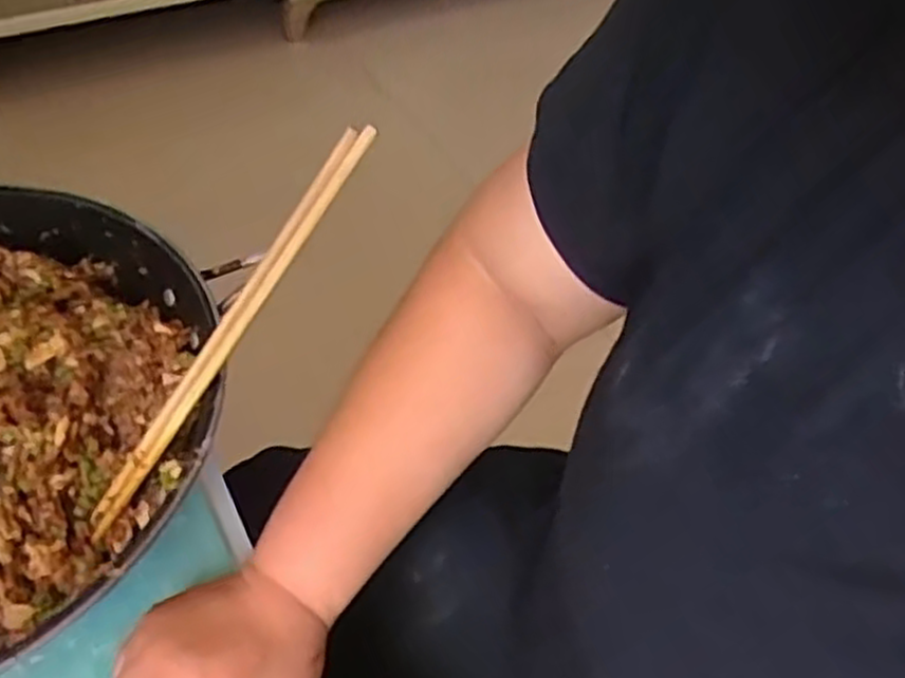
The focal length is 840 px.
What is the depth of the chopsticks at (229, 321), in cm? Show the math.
Endpoints: (366, 126), (92, 536)
Physical size ~ 24.9 cm
Size in the image = sqrt((366 - 92)**2 + (536 - 126)**2) = 493 px
Distance = focal length * physical size / size in the image = 840 * 24.9 / 493 = 42.4 cm
